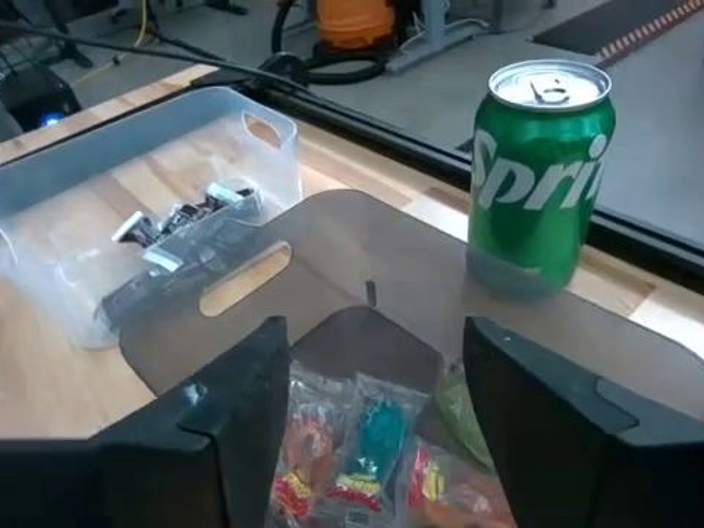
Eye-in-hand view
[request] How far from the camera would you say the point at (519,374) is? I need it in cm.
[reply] 8.2
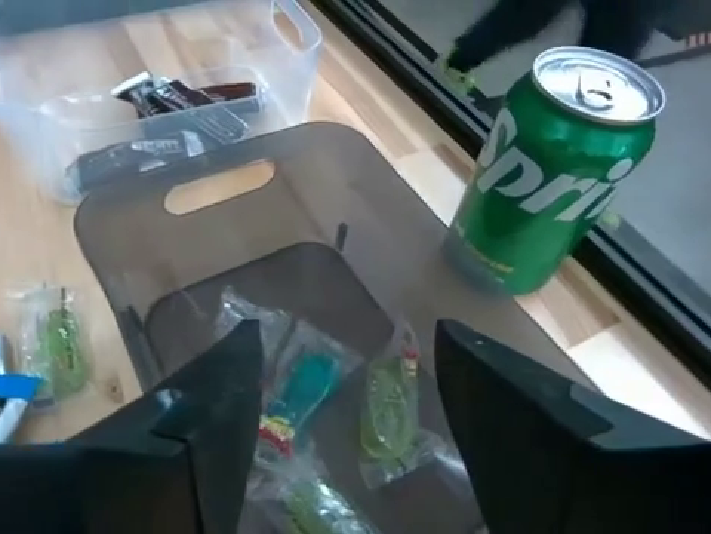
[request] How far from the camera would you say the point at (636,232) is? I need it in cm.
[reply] 32.1
